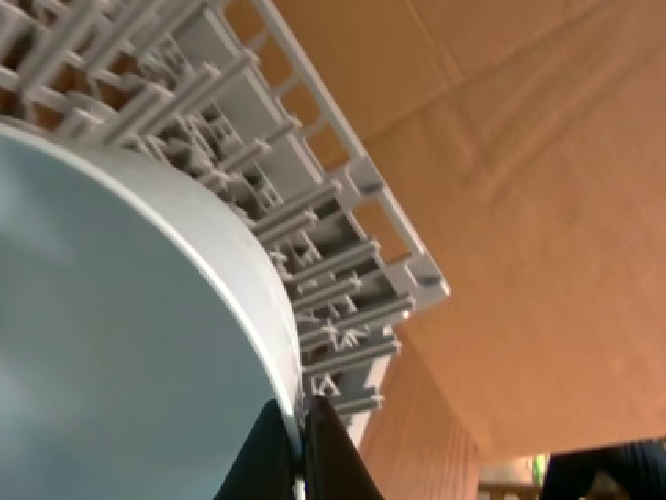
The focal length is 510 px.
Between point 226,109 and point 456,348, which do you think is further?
point 456,348

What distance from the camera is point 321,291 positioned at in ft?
1.380

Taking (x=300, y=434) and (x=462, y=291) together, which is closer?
(x=300, y=434)

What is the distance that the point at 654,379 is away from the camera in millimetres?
520

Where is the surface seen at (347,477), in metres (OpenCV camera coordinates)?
(0.002, 0.029, 0.065)

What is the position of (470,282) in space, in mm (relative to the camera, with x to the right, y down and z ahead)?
(137, 33, 528)

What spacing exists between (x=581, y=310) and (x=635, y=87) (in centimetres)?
20.7

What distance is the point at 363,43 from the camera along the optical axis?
0.449 metres

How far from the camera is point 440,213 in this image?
0.503m

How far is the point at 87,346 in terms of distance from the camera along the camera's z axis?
0.445 feet

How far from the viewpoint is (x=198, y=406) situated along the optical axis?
0.428ft

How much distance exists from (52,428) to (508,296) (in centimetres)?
46.1

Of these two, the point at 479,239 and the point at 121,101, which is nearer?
the point at 121,101

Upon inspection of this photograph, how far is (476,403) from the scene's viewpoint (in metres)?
0.600

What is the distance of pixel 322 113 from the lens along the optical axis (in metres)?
0.406

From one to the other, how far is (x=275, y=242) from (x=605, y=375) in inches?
14.52

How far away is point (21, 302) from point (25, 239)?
2.1 cm

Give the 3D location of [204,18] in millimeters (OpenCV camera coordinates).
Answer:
(-99, -178, 385)

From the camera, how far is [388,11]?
1.415ft

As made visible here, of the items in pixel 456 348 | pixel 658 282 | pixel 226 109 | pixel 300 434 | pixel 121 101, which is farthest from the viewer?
pixel 456 348

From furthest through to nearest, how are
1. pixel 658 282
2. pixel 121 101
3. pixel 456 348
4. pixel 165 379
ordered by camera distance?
pixel 456 348 → pixel 658 282 → pixel 121 101 → pixel 165 379

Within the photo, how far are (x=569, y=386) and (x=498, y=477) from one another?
6.372ft

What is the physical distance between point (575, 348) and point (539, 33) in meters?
0.302
